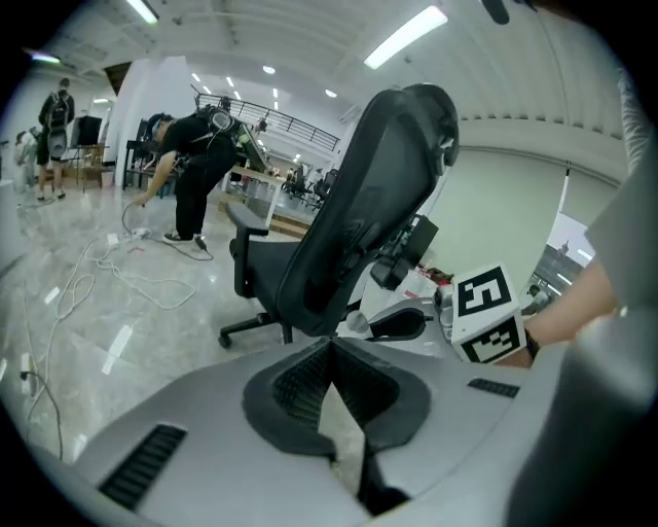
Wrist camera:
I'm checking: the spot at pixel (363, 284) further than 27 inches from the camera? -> no
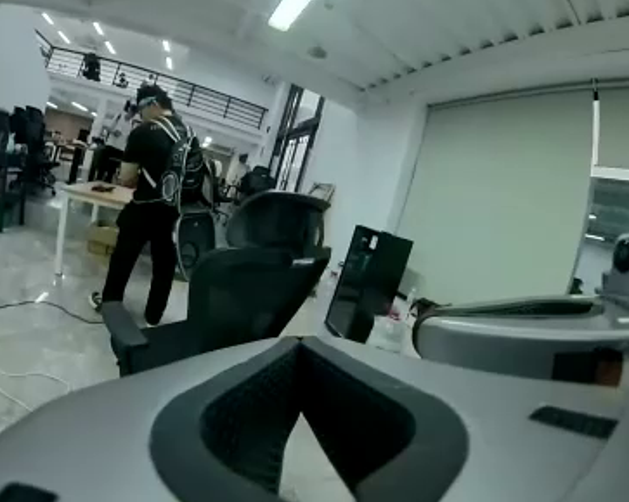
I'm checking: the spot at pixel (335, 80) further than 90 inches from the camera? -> yes
